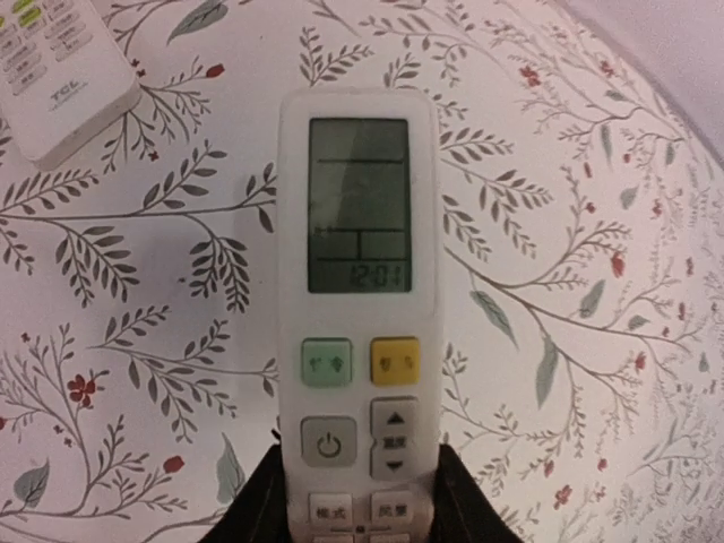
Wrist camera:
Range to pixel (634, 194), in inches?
8.5

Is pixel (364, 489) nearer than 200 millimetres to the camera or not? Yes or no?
Yes.

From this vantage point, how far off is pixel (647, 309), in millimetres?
216

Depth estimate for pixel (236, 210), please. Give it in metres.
0.144

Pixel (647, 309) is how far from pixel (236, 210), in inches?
10.4

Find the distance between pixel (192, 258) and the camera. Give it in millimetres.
138

